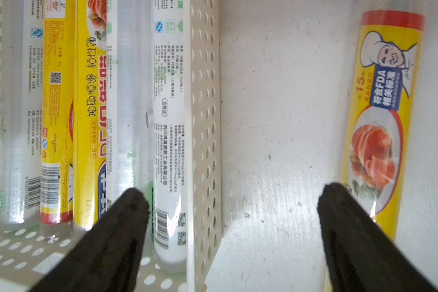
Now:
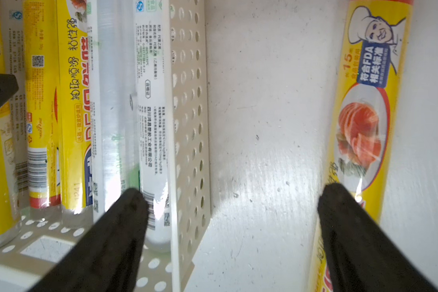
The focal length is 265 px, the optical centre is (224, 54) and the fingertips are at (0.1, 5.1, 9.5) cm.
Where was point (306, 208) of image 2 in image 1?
[318, 230]
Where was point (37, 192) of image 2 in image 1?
[48, 208]
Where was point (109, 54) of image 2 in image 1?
[127, 73]
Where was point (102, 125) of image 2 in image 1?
[118, 142]
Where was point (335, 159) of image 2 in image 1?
[349, 181]
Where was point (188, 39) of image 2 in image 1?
[205, 60]
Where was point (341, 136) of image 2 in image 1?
[354, 158]
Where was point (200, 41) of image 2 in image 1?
[214, 61]
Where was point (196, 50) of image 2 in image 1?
[211, 69]
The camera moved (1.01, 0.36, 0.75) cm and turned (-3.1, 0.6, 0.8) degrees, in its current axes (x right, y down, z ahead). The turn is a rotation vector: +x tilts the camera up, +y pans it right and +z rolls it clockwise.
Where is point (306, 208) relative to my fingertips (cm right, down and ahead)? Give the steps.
In image 1: (318, 230)
Lens distortion: small
With the camera's turn undone = (318, 230) rotated by (3.1, -0.6, -0.8) degrees = (314, 208)
Disparity in x = 314 − 306 = 8 px, too small to triangulate
Depth by eye ≈ 22.5 cm
Right of the camera ≈ 6.9 cm
Down from the camera ≈ 12.3 cm
From the fingertips = (right, down, depth) − fingertips = (6.9, 12.3, 22.5) − (0.1, 5.1, 9.5) = (6.8, 7.2, 13.0) cm
Between the fingers? no
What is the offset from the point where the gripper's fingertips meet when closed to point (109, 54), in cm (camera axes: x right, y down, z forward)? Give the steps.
In image 1: (127, 73)
Lens distortion: small
With the camera's turn undone = (127, 73) rotated by (3.1, -0.6, -0.8) degrees = (124, 60)
Disparity in x = 124 − 109 = 15 px
Pixels from centre = 124 − 224 = -100 px
Depth = (focal length × move right − pixels from centre × move ahead) ÷ disparity = (265 × 1.01 − (-100) × 0.75) ÷ 15 = (267.65 − (-75)) ÷ 15 = 342.65 ÷ 15 = 22.8 cm
Right of the camera = (x − centre x) × depth ÷ focal length = (109 − 224) × 22.8 ÷ 265 = -9.9 cm
Down from the camera = (y − centre y) × depth ÷ focal length = (54 − 54) × 22.8 ÷ 265 = 0.0 cm
From the fingertips = (right, down, depth) − fingertips = (-9.9, 0.0, 22.8) − (0.1, 5.1, 9.5) = (-10.0, -5.1, 13.3) cm
Between the fingers? no
